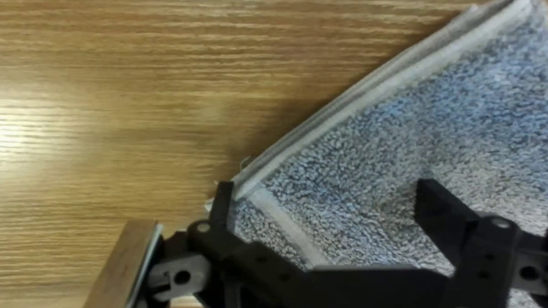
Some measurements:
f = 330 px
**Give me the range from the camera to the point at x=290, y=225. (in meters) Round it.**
0.17m

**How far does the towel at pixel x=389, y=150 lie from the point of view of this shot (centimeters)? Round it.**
16cm

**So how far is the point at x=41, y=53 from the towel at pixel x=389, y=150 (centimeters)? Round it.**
17cm

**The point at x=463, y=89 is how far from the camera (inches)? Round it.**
6in

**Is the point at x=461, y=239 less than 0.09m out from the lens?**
no

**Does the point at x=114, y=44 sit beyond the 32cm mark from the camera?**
no

